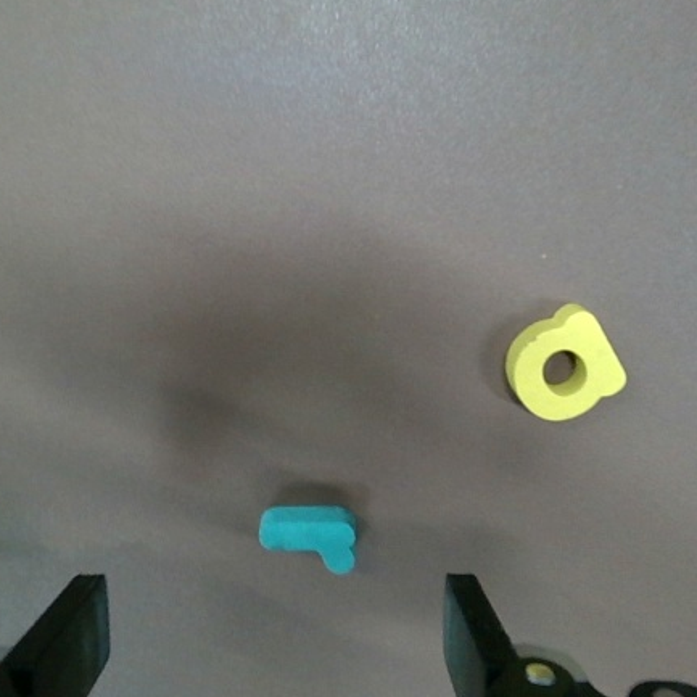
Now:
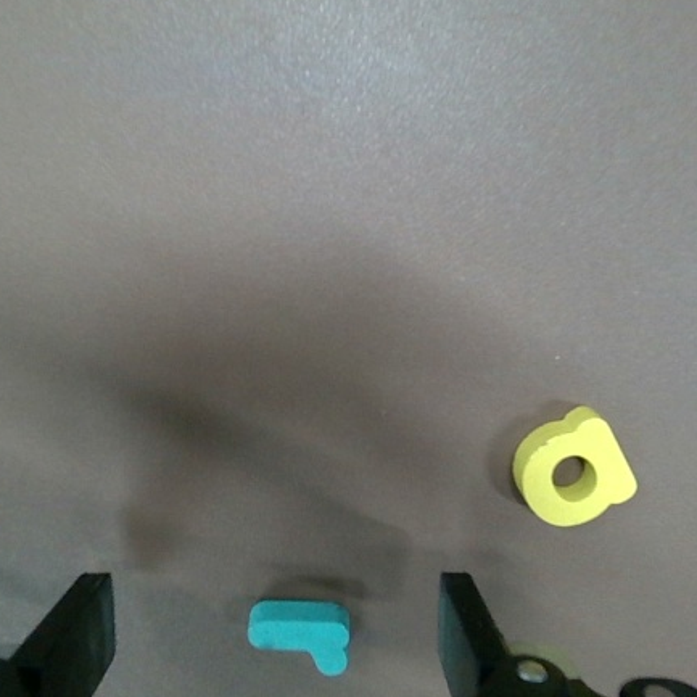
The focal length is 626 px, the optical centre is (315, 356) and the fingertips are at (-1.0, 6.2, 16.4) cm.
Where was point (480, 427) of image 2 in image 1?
[472, 330]
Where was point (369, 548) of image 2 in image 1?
[371, 452]
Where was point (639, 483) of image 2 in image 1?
[629, 376]
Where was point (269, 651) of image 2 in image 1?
[280, 551]
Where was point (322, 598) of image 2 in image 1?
[329, 502]
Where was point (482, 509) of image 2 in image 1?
[476, 415]
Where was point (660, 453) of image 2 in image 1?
[649, 345]
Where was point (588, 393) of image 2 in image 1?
[576, 290]
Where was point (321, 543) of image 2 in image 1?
[324, 449]
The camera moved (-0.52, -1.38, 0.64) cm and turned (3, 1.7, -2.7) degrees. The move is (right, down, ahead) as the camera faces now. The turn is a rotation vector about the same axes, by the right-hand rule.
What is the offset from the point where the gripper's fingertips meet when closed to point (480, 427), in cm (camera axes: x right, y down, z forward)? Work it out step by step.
In image 1: (472, 330)
Lens distortion: small
Without the rotation = (472, 330) rotated by (-3, -1.7, 2.7) degrees = (453, 370)
Parallax in y = 370 - 427 = -57 px
Pixels from centre = 370 - 356 = 14 px
Depth = (focal length * move down - pixels from centre * move ahead) / parallax = (626 * (-1.38) - 14 * 0.64) / (-57) = (-863.88 - 8.96) / (-57) = -872.84 / (-57) = 15.3 cm
Right of the camera = (x - centre x) * depth / focal length = (480 - 315) * 15.3 / 626 = 4.0 cm
Down from the camera = (y - centre y) * depth / focal length = (427 - 356) * 15.3 / 626 = 1.7 cm
From the fingertips = (right, down, depth) - fingertips = (4.0, 1.7, 15.3) - (-1.0, 6.2, 16.4) = (5.0, -4.5, -1.1) cm
Between the fingers? no
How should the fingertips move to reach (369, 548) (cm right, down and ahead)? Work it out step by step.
In image 1: (371, 452)
Lens distortion: small
Without the rotation = (371, 452) rotated by (-3, -1.7, 2.7) degrees = (347, 488)
Parallax in y = 488 - 548 = -60 px
Pixels from centre = 488 - 356 = 132 px
Depth = (focal length * move down - pixels from centre * move ahead) / parallax = (626 * (-1.38) - 132 * 0.64) / (-60) = (-863.88 - 84.48) / (-60) = -948.36 / (-60) = 15.8 cm
Right of the camera = (x - centre x) * depth / focal length = (369 - 315) * 15.8 / 626 = 1.4 cm
Down from the camera = (y - centre y) * depth / focal length = (548 - 356) * 15.8 / 626 = 4.8 cm
From the fingertips = (right, down, depth) - fingertips = (1.4, 4.8, 15.8) - (-1.0, 6.2, 16.4) = (2.4, -1.4, -0.6) cm
Between the fingers? maybe
